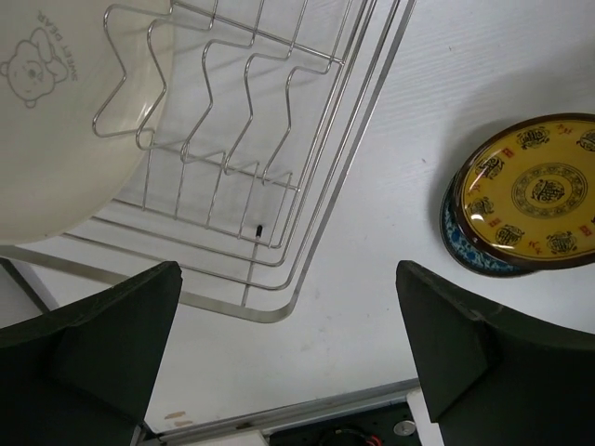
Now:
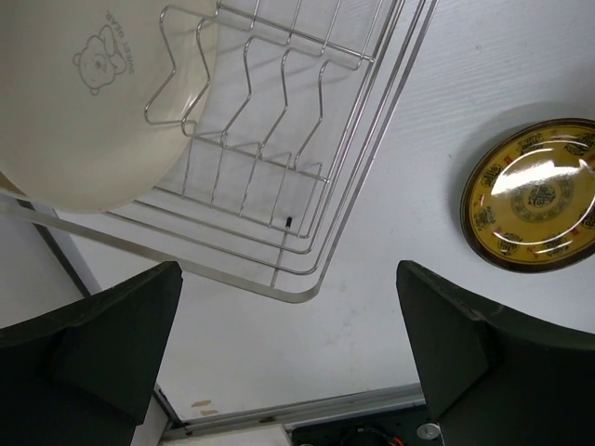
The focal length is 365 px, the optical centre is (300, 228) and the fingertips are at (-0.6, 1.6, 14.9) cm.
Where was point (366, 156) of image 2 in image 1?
[340, 163]
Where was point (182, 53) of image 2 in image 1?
[134, 54]
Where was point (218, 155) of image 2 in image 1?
[180, 163]
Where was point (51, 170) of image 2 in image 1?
out of view
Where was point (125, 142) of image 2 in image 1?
[73, 158]
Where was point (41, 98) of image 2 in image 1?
out of view
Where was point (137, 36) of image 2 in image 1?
[78, 39]
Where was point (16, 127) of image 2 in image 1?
out of view
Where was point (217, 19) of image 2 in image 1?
[171, 17]
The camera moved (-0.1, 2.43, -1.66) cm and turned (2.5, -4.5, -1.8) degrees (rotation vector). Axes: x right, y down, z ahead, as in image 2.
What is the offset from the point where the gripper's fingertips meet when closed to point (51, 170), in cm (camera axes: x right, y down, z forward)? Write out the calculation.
Match in image 1: out of view, so can't triangulate
Depth ≈ 21.9 cm
Right of the camera ≈ -15.1 cm
Down from the camera ≈ -3.5 cm
Offset = (right, down, depth) - fingertips = (-15.1, -3.5, 21.9) - (-0.6, 1.6, 14.9) = (-14.5, -5.1, 7.0) cm
Would closing now pinch that exact spot? no
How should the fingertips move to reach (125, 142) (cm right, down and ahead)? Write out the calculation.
Match in image 1: (73, 158)
Lens distortion: small
Corrected for the turn = (73, 158) rotated by (-2.5, 4.5, 1.8) degrees = (114, 171)
Shift in y = 171 - 142 = 29 px
Pixels from centre = 171 - 228 = -57 px
Depth = (focal length · move down - pixels from centre · move ahead) / shift = (365 · 2.43 - (-57) · (-1.66)) / 29 = (886.95 - 94.62) / 29 = 792.33 / 29 = 27.3 cm
Right of the camera = (x - centre x) · depth / focal length = (125 - 300) · 27.3 / 365 = -13.1 cm
Down from the camera = (y - centre y) · depth / focal length = (142 - 228) · 27.3 / 365 = -6.4 cm
Offset = (right, down, depth) - fingertips = (-13.1, -6.4, 27.3) - (-0.6, 1.6, 14.9) = (-12.5, -8.0, 12.4) cm
Would closing now pinch that exact spot? no
